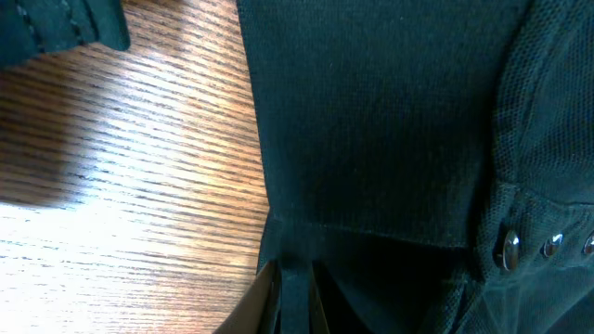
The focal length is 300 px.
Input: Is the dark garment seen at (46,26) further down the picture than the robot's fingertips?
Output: No
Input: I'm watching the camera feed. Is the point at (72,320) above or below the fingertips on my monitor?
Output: Below
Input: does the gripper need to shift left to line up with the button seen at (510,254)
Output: No
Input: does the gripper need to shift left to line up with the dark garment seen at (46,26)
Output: Yes
